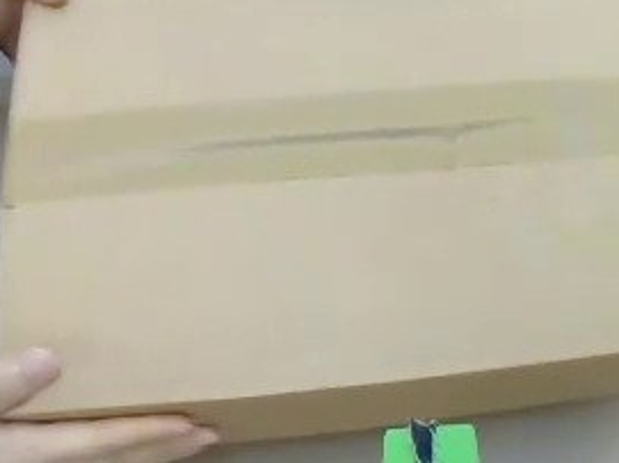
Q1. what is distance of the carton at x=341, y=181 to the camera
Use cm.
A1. 41.2 cm

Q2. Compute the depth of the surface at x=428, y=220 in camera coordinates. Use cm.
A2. 40.5 cm

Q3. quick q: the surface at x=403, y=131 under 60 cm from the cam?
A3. Yes

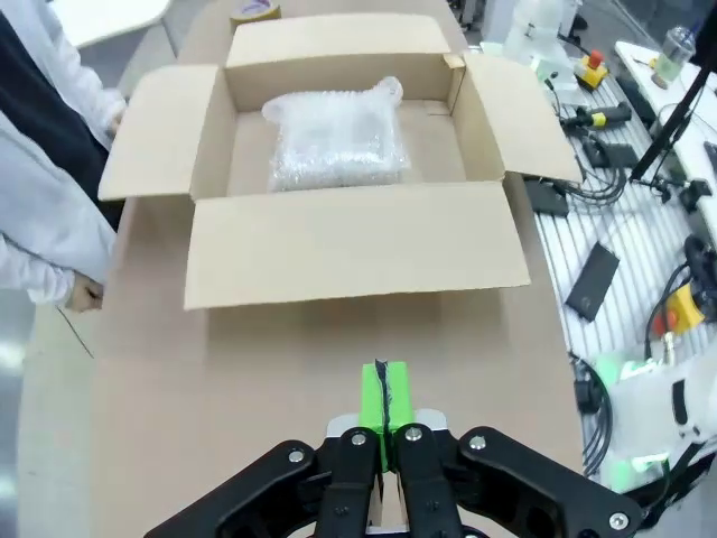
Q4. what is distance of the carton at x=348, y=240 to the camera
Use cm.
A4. 39.6 cm

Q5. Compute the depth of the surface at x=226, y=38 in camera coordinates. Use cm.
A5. 72.5 cm

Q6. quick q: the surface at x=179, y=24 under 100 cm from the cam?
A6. No

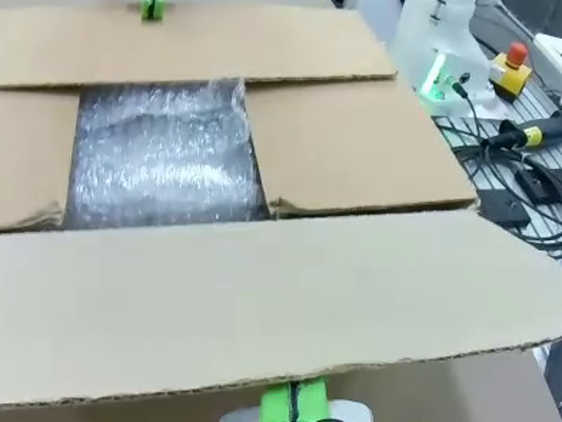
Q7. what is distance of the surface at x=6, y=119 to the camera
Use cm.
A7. 27.8 cm

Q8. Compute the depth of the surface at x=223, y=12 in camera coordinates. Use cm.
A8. 40.6 cm

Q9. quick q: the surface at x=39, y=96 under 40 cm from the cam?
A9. Yes

